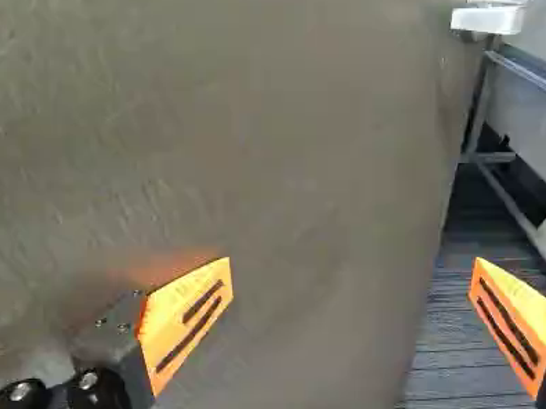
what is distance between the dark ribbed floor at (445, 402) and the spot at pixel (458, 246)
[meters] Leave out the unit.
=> 0.663
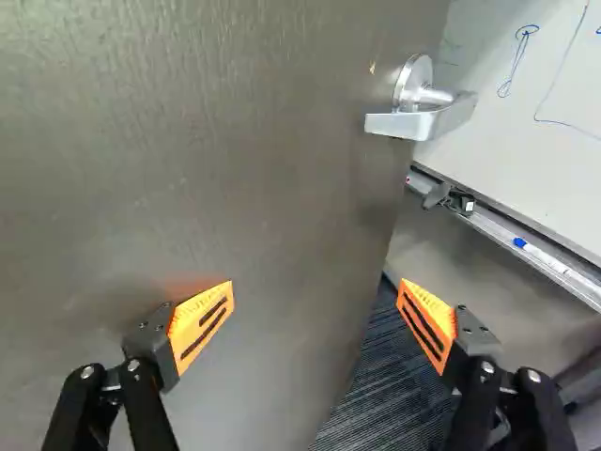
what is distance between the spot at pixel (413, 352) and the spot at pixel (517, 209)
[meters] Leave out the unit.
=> 0.741
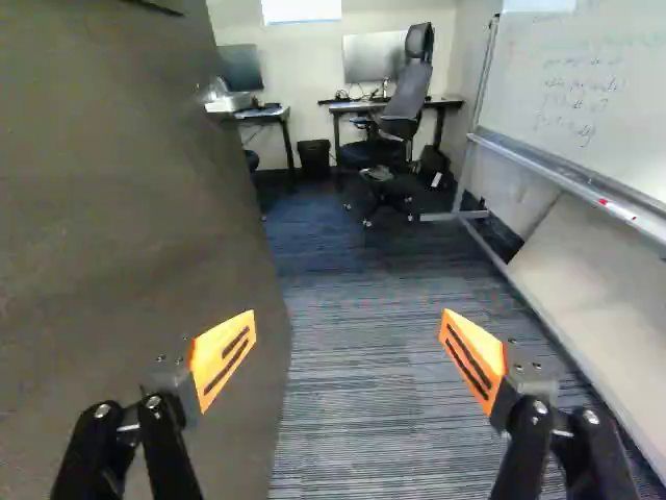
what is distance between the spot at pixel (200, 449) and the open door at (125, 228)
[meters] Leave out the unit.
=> 0.402
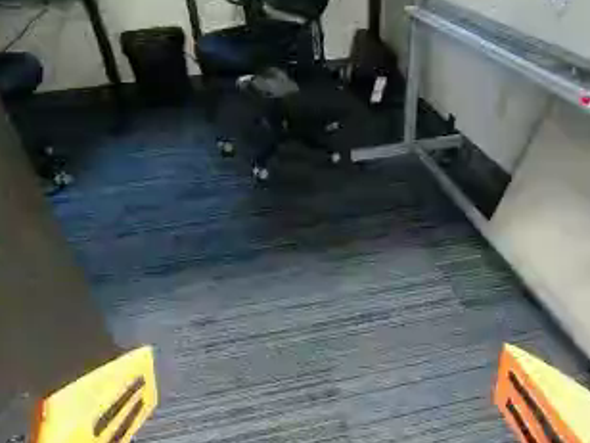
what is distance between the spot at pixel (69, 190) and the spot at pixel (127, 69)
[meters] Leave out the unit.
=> 1.229
